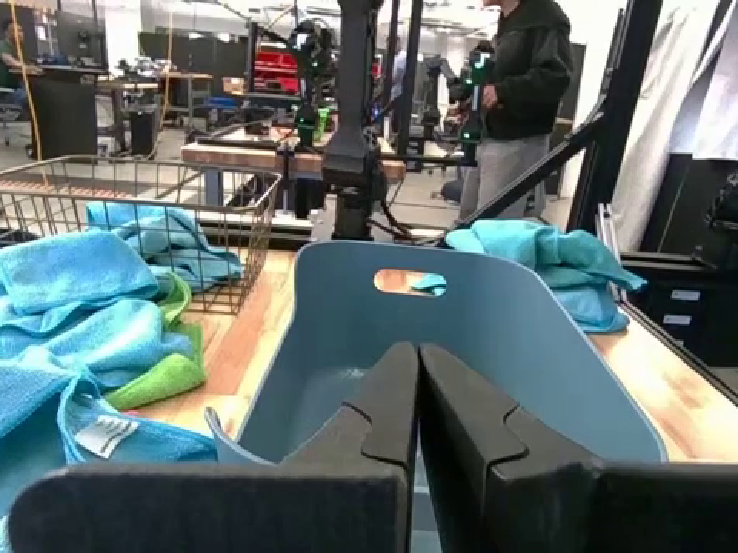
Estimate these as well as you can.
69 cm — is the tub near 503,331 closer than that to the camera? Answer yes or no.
Yes.
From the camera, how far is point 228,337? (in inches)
Point 228,337 sits about 20.0 in away.
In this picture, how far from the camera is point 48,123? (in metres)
Maybe 5.033 m.
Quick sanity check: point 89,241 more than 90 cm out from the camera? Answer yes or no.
No.
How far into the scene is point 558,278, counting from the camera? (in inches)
It's about 23.8 in away.
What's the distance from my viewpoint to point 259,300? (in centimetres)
Approximately 59.8 cm.
